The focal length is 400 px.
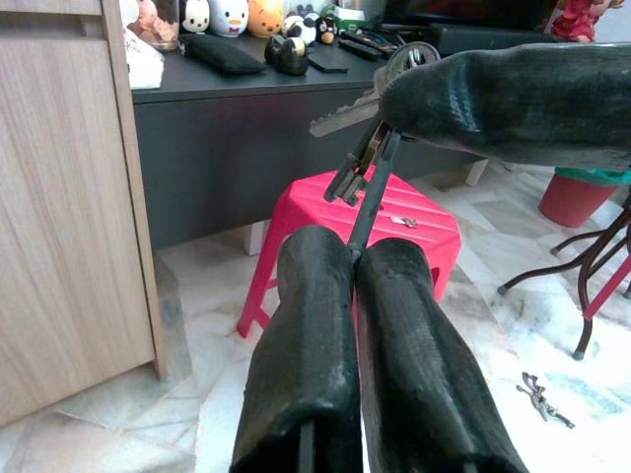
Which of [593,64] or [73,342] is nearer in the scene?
[593,64]

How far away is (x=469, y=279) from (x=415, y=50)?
129.1 centimetres

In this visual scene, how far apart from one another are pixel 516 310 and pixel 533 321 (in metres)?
0.06

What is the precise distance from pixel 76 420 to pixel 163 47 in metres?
0.76

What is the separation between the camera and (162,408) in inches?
32.50

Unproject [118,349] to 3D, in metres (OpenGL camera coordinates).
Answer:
(-0.356, -0.212, -0.720)

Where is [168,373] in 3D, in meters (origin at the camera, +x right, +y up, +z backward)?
(-0.328, -0.314, -0.884)

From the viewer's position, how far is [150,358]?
0.79 metres

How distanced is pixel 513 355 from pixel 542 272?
26.9cm

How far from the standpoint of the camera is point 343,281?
0.269ft

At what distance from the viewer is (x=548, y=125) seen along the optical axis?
0.313 ft

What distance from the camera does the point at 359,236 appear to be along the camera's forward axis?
0.11 m

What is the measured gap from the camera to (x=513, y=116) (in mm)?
97

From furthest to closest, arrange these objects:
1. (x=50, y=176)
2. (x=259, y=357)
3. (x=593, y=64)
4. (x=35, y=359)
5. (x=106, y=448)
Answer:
(x=106, y=448)
(x=35, y=359)
(x=50, y=176)
(x=593, y=64)
(x=259, y=357)

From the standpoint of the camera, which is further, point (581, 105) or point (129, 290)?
point (129, 290)

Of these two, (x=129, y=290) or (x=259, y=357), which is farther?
(x=129, y=290)

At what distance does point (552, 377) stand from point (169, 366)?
0.99m

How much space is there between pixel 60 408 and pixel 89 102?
656mm

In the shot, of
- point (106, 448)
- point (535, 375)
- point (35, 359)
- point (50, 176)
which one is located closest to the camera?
point (50, 176)

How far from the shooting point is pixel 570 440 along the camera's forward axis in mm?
935

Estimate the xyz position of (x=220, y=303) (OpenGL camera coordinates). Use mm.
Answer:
(-254, -186, -1057)

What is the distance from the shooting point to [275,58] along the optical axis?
85.6cm

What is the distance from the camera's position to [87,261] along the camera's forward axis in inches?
22.15
